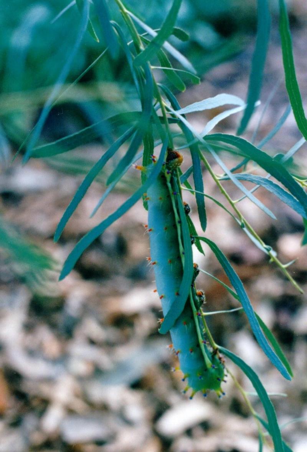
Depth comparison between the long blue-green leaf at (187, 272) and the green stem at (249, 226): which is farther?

The green stem

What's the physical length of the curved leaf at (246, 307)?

Around 7.0 centimeters

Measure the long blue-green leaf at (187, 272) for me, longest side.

Around 6.2 centimeters

